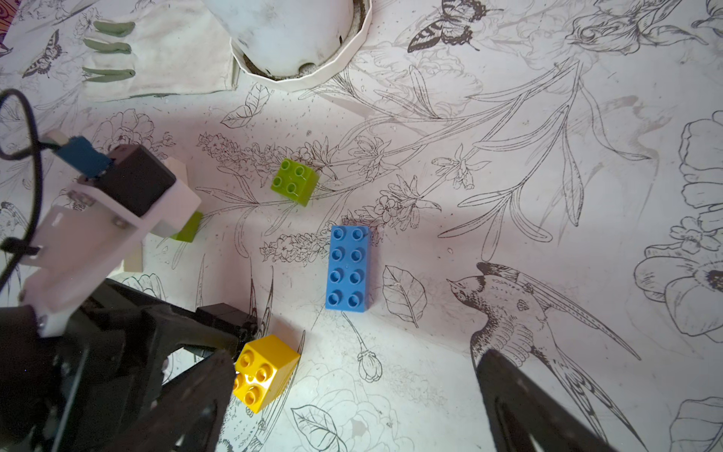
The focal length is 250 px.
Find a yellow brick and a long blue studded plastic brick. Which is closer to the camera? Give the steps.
Yellow brick: at (267, 361), depth ≈ 18.3 cm
Long blue studded plastic brick: at (347, 272), depth ≈ 20.4 cm
Compare the depths: 18.3 < 20.4
Closer: yellow brick
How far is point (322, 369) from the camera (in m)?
0.211
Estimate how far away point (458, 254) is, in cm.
20.6
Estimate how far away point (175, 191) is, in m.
0.150
